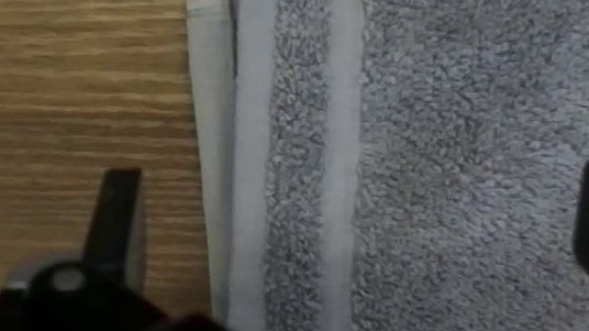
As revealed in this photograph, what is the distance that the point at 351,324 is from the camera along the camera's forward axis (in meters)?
0.268

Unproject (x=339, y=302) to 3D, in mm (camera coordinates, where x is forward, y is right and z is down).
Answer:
(268, 14, 44)

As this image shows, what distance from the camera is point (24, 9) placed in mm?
275

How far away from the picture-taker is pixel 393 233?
0.266m

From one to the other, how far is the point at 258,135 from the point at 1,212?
3.95 inches

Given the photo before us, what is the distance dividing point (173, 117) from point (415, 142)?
8.4 centimetres

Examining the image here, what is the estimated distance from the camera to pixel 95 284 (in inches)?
4.44

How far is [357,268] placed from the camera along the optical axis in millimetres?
267

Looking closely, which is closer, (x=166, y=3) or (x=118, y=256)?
(x=118, y=256)

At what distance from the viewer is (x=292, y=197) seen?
0.266 m

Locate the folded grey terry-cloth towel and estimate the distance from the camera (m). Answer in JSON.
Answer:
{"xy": [581, 73], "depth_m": 0.255}

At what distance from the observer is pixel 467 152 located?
0.859 ft

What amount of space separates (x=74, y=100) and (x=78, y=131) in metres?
0.011

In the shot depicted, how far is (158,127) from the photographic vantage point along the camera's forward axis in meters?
0.281

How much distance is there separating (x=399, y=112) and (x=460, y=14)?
0.118ft

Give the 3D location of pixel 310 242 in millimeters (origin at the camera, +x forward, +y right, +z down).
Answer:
(267, 5, 25)

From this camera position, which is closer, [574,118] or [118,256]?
[118,256]

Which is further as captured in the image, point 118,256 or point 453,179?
point 453,179
